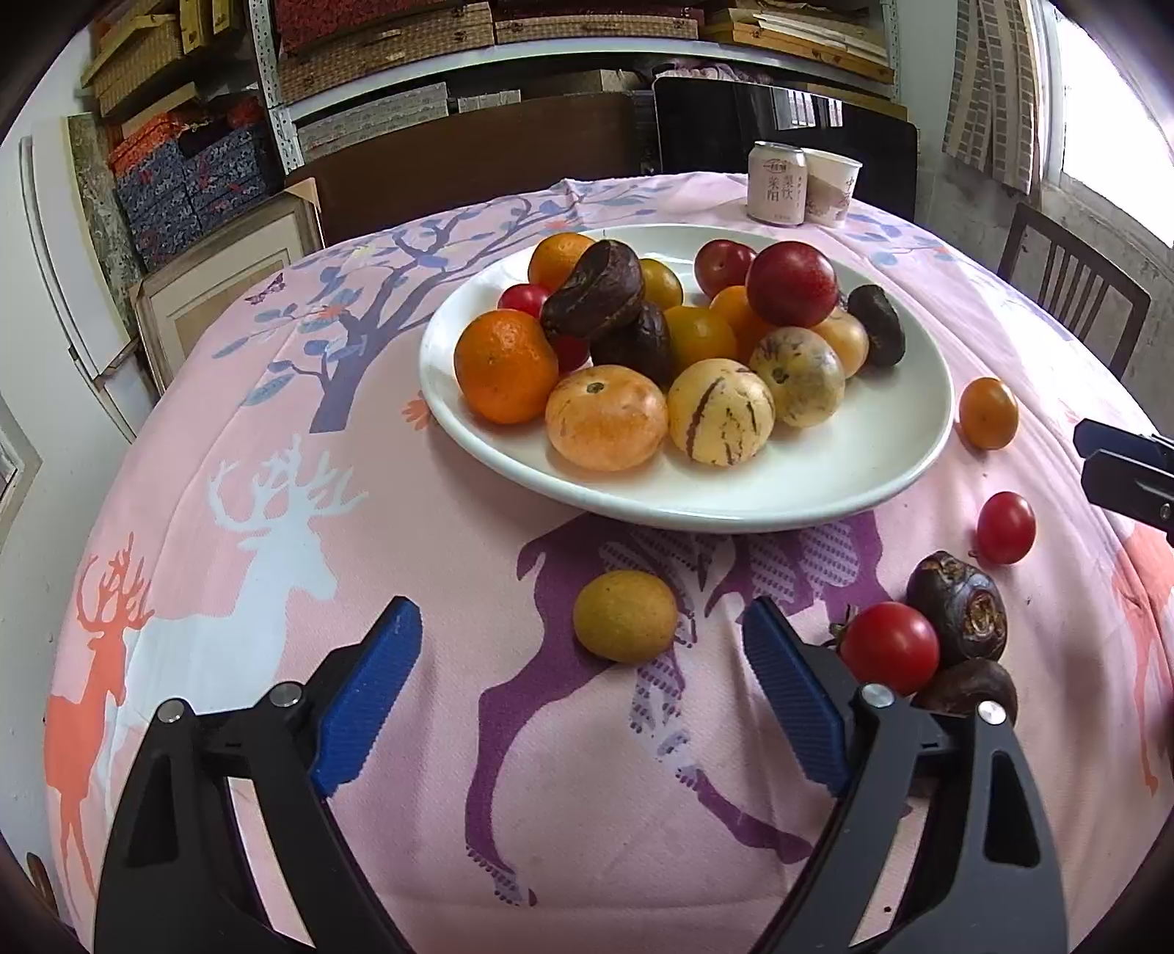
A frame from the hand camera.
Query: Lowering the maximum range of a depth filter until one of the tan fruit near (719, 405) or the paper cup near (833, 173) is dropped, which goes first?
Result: The paper cup
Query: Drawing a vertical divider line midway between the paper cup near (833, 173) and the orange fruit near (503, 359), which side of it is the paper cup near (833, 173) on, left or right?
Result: Right
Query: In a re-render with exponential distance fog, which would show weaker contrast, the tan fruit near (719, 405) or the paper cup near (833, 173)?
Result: The paper cup
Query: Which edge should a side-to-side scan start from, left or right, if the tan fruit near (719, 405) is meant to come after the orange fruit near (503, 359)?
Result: Left
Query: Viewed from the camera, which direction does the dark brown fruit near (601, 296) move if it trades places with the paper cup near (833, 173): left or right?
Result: Right
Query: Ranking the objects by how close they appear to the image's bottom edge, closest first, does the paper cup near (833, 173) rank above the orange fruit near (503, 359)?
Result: No
